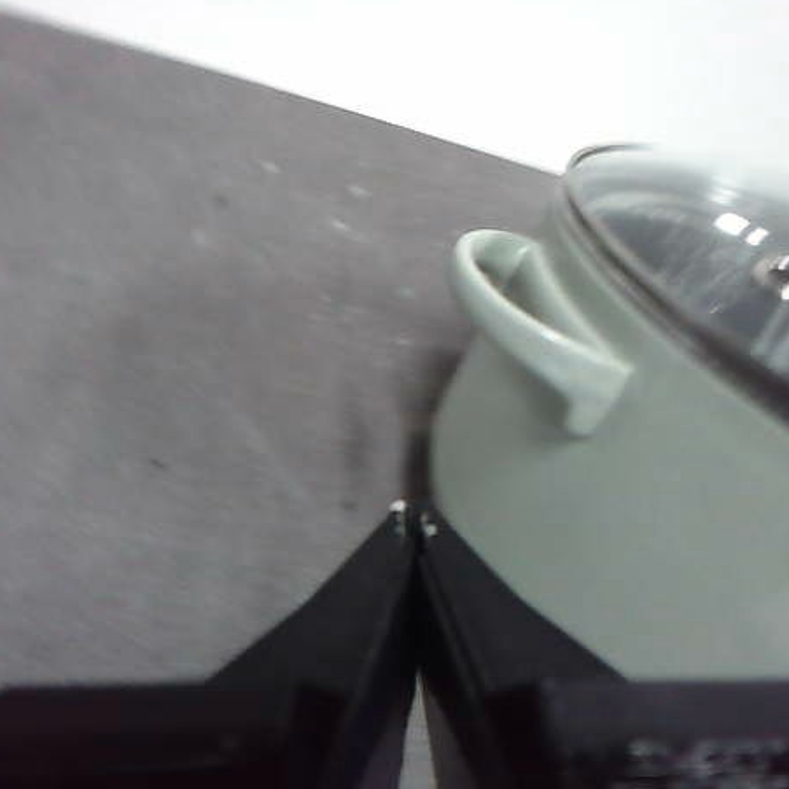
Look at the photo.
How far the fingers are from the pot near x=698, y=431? 3.8 inches
